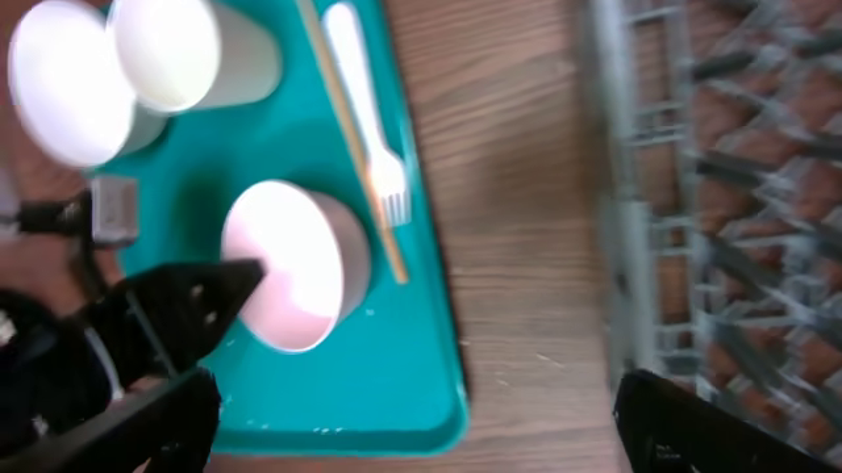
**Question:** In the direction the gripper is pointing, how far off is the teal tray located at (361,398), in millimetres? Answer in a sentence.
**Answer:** To be level with the teal tray located at (361,398), the gripper must still advance 210 millimetres.

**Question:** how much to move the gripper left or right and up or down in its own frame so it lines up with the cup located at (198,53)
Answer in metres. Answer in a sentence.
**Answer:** In the gripper's own frame, pointing the fingers straight at the cup located at (198,53) calls for a shift of 0.129 metres left and 0.065 metres up.

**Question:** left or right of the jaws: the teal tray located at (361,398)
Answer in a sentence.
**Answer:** For alignment with the teal tray located at (361,398), the direction of travel is left.

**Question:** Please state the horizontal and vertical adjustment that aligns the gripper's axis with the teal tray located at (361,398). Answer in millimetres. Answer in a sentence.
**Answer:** Aligning the claw with the teal tray located at (361,398) in gripper coordinates takes 51 millimetres left and 217 millimetres down.

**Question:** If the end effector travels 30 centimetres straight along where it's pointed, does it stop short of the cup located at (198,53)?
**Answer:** No.

